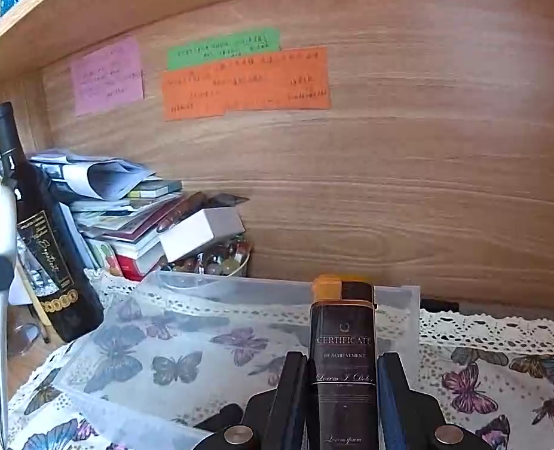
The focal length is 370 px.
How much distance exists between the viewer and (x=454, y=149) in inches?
12.65

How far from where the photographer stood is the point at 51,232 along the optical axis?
36.0 centimetres

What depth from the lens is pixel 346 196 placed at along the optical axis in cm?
38.9

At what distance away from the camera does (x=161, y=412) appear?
281 mm

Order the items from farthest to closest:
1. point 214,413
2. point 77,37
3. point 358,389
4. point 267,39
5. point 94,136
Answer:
point 94,136
point 77,37
point 267,39
point 214,413
point 358,389

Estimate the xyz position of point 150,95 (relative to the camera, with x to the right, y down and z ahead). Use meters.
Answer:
(-0.164, -0.167, 0.432)

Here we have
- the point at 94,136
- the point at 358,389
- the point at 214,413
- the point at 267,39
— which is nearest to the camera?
the point at 358,389

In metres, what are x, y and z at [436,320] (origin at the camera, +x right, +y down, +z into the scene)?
(0.150, 0.089, 0.316)

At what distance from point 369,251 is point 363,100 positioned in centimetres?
16.7

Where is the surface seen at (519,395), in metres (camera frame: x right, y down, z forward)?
(0.193, 0.135, 0.226)

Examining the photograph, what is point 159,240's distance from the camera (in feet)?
1.39

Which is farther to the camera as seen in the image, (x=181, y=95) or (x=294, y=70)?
(x=181, y=95)

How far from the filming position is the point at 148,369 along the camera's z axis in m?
0.33

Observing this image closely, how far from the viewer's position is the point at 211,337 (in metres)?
0.36

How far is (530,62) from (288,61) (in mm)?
233

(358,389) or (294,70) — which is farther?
(294,70)

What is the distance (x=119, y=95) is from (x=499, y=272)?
1.717 feet

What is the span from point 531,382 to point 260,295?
0.879 ft

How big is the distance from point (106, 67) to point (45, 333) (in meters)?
0.36

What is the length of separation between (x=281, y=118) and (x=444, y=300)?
10.23 inches

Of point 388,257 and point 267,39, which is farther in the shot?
point 388,257

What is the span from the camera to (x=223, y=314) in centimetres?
38.5

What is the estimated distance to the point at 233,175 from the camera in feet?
1.43
